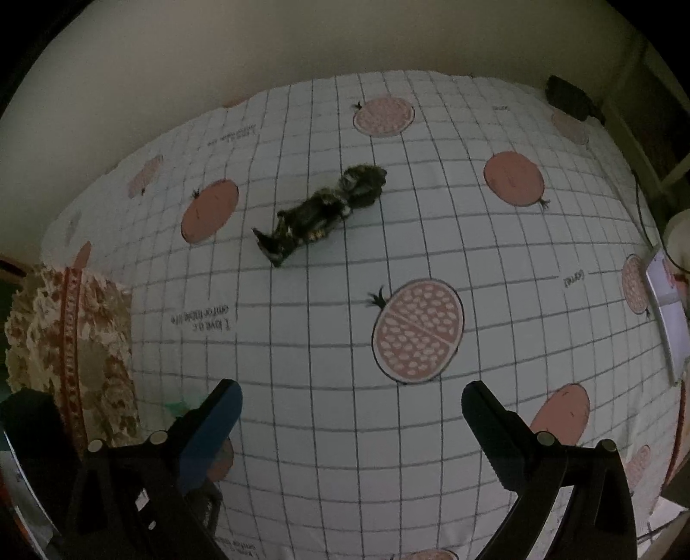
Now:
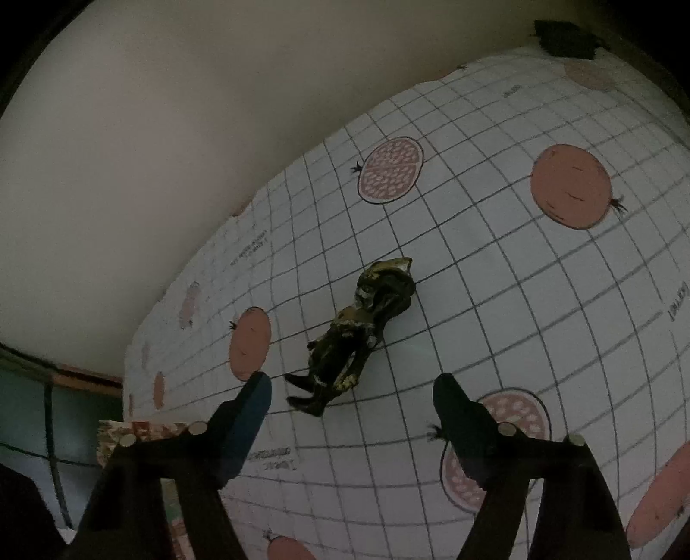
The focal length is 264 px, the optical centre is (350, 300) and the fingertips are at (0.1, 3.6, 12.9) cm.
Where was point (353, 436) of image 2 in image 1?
[298, 296]
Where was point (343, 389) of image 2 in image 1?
[315, 238]
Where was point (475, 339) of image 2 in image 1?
[416, 240]
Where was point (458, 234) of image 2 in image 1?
[421, 173]
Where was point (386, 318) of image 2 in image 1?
[355, 203]
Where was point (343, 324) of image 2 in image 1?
[326, 194]
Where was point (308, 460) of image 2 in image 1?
[245, 318]
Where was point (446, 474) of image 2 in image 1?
[377, 339]
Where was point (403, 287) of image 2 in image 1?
[378, 186]
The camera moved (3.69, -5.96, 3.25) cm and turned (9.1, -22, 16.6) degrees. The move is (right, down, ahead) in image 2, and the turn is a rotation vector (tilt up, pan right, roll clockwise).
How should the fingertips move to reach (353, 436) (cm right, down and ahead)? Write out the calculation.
Match in image 1: (298, 296)
Lens distortion: too large to triangulate
Depth by eye: about 15.1 cm
Right of the camera: about 0.2 cm
Down from the camera: about 8.6 cm
Offset = (right, down, depth) - fingertips = (0.2, 8.6, 15.1) - (0.1, 3.6, 12.9) = (0.1, 5.0, 2.2) cm
If I closed now, would that point be between the fingertips? no
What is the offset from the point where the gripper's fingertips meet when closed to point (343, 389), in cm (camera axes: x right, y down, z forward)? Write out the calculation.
Match in image 1: (315, 238)
Lens distortion: small
Corrected for the turn = (315, 238) rotated by (-9.1, 22, -16.6) degrees = (406, 278)
Shift in y = 278 - 389 = -111 px
Pixels from centre = 278 - 300 = -22 px
Depth = (focal length * move down - pixels from centre * move ahead) / shift = (264 * (-5.96) - (-22) * 3.25) / (-111) = (-1573.44 - (-71.5)) / (-111) = -1501.94 / (-111) = 13.5 cm
Right of the camera: about -0.3 cm
Down from the camera: about 4.7 cm
Offset = (right, down, depth) - fingertips = (-0.3, 4.7, 13.5) - (0.1, 3.6, 12.9) = (-0.4, 1.1, 0.6) cm
If I closed now, would that point be between the fingertips? maybe
